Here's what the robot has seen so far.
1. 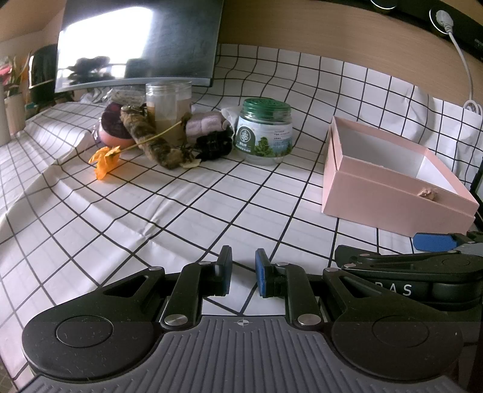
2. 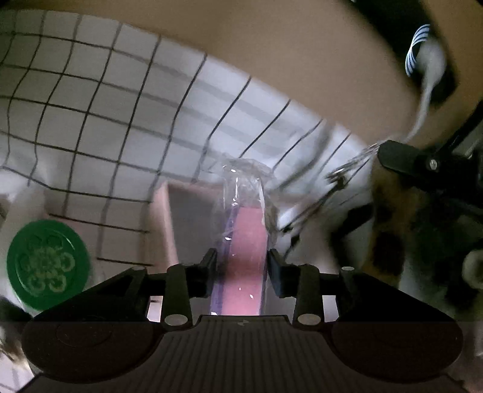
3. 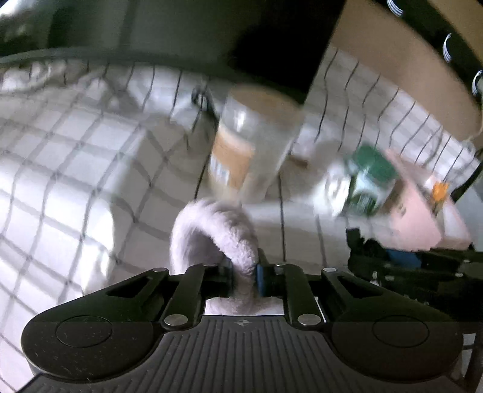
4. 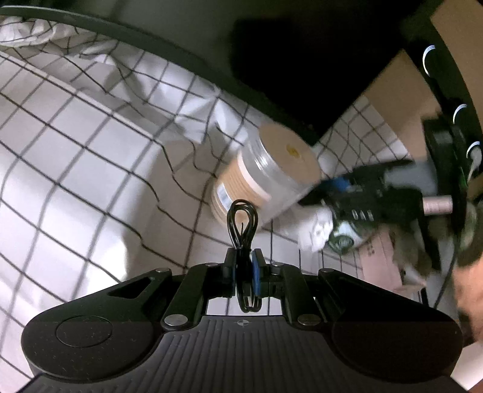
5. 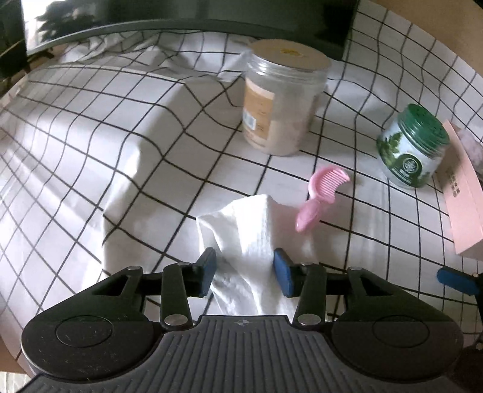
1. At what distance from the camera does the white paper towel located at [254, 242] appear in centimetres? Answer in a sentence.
From where the picture was taken, the white paper towel located at [254, 242] is about 14 centimeters away.
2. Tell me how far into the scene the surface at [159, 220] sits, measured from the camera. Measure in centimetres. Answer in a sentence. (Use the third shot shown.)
As far as I can tell, the surface at [159, 220] is 19 centimeters from the camera.
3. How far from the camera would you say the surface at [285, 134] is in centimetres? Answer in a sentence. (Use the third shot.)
The surface at [285, 134] lies at roughly 18 centimeters from the camera.
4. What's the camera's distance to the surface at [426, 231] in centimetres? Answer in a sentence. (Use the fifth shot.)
The camera is separated from the surface at [426, 231] by 19 centimeters.
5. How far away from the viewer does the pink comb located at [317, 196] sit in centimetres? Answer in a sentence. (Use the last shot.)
The pink comb located at [317, 196] sits 19 centimeters from the camera.
